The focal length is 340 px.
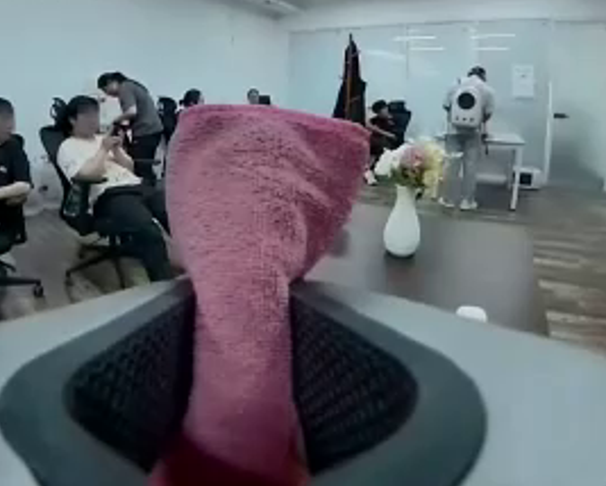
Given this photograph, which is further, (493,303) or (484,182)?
(484,182)

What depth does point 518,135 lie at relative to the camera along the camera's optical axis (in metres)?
4.240

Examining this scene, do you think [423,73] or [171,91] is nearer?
[171,91]

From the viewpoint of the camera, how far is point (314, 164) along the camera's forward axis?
110mm

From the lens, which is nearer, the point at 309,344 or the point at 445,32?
the point at 309,344

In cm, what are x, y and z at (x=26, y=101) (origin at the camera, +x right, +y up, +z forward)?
(-246.6, 109.2, 224.9)

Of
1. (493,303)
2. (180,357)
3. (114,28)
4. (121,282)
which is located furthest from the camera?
(114,28)

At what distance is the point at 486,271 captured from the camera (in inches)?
35.90

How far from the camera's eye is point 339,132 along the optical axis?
0.114 m

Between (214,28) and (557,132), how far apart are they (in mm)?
4879

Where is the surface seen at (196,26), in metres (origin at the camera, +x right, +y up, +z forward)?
(-1.315, 2.669, 3.536)

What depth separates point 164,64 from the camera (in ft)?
10.961

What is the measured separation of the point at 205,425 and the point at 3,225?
6.616 ft

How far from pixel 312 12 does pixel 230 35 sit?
169.7 cm

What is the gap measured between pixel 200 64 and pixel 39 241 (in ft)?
9.545

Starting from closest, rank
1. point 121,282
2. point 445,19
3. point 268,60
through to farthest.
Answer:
point 121,282 → point 445,19 → point 268,60

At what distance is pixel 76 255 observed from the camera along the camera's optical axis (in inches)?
82.68

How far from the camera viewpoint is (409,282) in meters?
0.869

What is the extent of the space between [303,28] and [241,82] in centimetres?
163.6

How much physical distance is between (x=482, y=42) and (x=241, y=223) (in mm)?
5390

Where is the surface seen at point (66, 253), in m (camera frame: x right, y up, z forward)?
(-1.600, -0.170, 2.100)

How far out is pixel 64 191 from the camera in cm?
167.7

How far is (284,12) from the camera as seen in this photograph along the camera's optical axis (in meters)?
4.845
